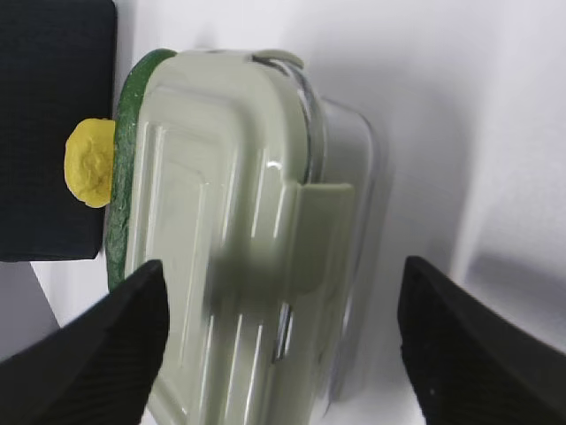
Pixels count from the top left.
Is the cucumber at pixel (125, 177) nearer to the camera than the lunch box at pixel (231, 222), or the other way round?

For the lunch box at pixel (231, 222) versus the cucumber at pixel (125, 177), closer to the camera is the lunch box.

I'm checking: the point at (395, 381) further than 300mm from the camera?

No.

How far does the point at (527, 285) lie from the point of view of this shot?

Measured from the camera, the point at (527, 285) is 11.6cm away.

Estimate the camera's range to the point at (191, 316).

The z-distance from the camera to the point at (191, 316) is 14.3cm.

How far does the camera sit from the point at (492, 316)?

The point at (492, 316) is at a depth of 8.7cm.

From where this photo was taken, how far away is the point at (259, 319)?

From the lens, the point at (259, 319) is about 12.3cm away.

